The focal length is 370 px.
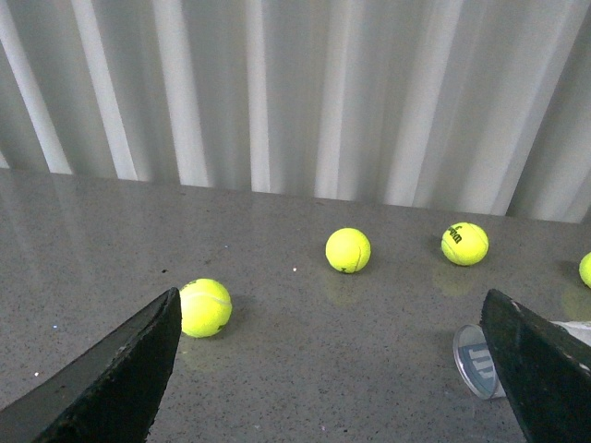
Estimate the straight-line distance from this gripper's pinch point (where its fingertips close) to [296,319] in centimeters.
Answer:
38.1

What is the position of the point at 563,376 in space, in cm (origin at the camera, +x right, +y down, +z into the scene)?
(5.4, 3.0, 7.3)

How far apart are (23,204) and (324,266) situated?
1.899 feet

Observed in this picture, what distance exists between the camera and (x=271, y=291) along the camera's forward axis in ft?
1.69

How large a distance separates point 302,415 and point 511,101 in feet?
1.99

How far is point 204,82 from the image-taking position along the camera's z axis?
26.42 inches

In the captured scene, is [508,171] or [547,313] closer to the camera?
[547,313]

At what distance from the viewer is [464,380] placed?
40.5 cm

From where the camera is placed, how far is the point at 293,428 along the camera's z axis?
35.0 centimetres

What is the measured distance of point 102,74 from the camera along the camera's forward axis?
0.67 m

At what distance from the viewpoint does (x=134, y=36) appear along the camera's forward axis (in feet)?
2.14

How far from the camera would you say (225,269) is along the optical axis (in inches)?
21.61

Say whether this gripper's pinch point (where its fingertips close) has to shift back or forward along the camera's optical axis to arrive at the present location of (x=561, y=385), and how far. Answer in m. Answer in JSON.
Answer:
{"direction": "back", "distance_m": 0.028}

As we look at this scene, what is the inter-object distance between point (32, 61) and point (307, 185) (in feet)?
1.87

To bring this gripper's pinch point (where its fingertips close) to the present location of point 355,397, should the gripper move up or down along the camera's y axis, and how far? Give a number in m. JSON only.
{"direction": "down", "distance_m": 0.156}

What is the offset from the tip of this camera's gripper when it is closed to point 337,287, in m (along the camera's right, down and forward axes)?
(0.052, 0.066, 0.428)

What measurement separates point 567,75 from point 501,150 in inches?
5.95

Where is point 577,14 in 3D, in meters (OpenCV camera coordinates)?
(0.419, -0.316, 0.545)

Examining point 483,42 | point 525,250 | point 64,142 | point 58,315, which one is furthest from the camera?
point 64,142

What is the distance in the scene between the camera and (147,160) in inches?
31.20

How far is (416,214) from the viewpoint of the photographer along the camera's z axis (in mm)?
737

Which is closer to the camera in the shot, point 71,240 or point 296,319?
point 296,319

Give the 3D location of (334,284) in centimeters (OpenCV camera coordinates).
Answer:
(5.7, 8.4, 53.4)

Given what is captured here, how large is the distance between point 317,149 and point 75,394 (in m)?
0.68

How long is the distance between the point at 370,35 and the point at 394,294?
41.8 centimetres

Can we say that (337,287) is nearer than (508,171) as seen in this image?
Yes

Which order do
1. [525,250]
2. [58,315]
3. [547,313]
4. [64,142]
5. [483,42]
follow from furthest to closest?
[64,142]
[525,250]
[483,42]
[547,313]
[58,315]
